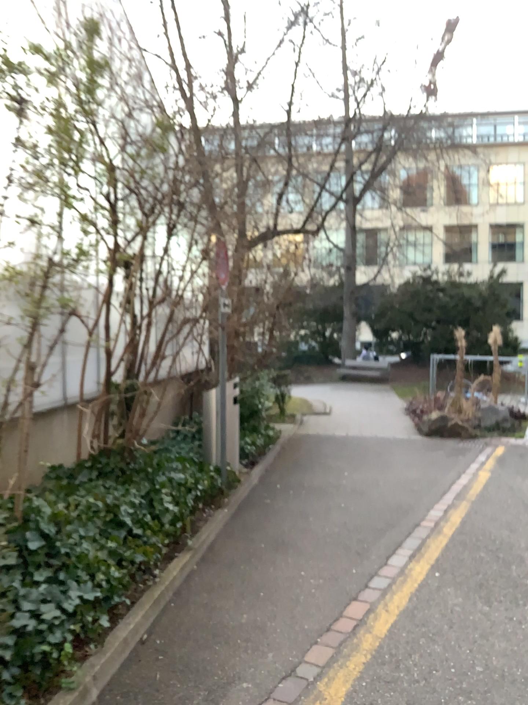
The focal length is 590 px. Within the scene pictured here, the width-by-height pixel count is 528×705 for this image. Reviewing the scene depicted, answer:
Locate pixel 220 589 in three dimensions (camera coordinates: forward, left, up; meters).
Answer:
(3.45, 0.25, -1.43)

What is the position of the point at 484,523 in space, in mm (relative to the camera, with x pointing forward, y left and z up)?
(4590, -1722, -1388)

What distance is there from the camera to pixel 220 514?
465 centimetres

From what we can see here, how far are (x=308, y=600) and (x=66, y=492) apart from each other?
167cm

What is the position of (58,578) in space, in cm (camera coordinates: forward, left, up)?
(271, 94, -107)

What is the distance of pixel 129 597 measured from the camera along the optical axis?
3133 mm

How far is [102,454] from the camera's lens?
4504 millimetres

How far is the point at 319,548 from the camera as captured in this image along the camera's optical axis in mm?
4125

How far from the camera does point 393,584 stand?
3578 mm

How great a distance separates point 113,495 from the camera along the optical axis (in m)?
3.88

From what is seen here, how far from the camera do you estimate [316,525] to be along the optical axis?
4559mm

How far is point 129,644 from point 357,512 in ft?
8.29

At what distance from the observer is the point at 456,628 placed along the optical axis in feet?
10.00

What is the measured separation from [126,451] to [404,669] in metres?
2.69

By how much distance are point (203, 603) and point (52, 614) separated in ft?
3.30

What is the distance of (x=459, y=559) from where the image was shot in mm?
3943
